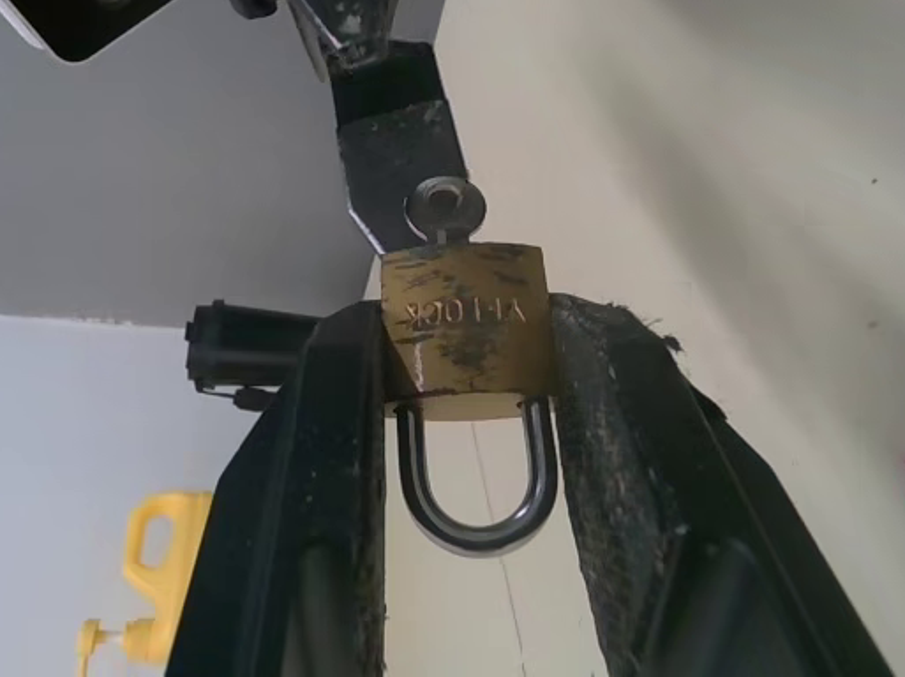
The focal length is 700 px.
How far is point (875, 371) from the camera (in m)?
0.149
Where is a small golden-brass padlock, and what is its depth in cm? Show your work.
Position in the image: (466, 307)
Edges: (389, 335), (549, 328)
Apparent size = sqrt((549 - 389)**2 + (335 - 328)**2) = 160 px
True size ~ 2.1 cm
Distance = focal length * true size / apparent size = 700 * 2.1 / 160 = 9.2 cm
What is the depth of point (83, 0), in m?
0.159
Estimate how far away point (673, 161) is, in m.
0.230
